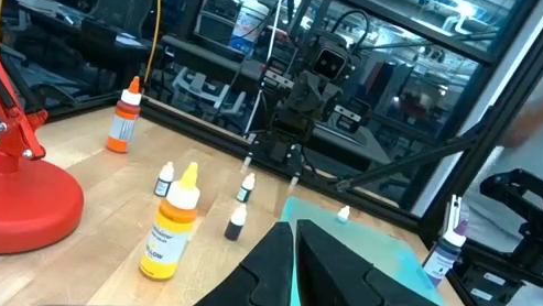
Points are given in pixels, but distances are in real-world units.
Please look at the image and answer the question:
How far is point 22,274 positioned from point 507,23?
4232 millimetres

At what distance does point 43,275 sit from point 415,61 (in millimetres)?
3751

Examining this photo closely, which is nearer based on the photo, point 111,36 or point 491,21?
point 111,36

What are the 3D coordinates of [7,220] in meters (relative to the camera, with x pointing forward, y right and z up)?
(0.279, -0.219, -0.056)

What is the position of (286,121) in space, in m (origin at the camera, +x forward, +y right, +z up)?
(0.736, 0.030, 0.063)

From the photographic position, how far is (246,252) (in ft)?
1.425

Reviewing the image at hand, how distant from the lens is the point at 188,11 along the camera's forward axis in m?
1.198

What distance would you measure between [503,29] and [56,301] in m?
4.217

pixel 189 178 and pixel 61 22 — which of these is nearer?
pixel 189 178

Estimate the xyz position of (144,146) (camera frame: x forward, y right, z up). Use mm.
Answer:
(611, -221, 10)

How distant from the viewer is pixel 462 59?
3.499 metres

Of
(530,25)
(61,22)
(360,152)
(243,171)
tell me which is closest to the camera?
(243,171)

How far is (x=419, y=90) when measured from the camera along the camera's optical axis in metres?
3.594

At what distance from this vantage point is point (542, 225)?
0.744m

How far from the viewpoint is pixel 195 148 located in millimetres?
707

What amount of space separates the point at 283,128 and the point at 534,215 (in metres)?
0.545

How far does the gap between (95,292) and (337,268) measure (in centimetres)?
28.0

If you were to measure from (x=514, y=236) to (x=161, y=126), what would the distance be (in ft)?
2.849

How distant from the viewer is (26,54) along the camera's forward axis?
3.271m

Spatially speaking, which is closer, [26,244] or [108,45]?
[26,244]

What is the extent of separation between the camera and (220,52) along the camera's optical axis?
118.7 centimetres

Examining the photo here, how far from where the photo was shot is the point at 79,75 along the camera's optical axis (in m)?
3.260

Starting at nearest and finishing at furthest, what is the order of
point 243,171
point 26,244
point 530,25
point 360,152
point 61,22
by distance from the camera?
point 26,244 < point 243,171 < point 360,152 < point 61,22 < point 530,25
